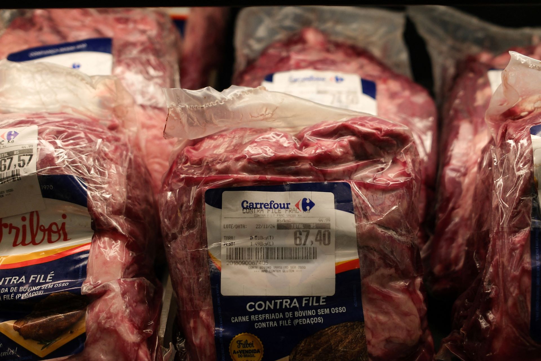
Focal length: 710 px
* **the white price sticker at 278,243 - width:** 0.06 meters.
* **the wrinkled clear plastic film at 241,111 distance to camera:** 0.40 meters.
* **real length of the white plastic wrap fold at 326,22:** 0.13 meters.
